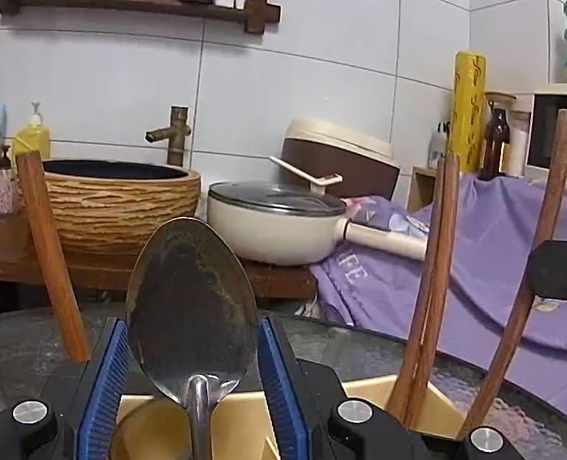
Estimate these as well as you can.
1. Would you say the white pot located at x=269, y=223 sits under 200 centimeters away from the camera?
Yes
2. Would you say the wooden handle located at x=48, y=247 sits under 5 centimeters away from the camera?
No
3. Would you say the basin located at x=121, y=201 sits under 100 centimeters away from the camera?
Yes
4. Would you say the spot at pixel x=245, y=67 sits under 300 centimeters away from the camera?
Yes
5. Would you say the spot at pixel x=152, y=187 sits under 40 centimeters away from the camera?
No
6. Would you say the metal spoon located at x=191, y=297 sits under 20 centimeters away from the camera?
Yes
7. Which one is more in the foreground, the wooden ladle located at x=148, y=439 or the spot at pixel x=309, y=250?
The wooden ladle located at x=148, y=439
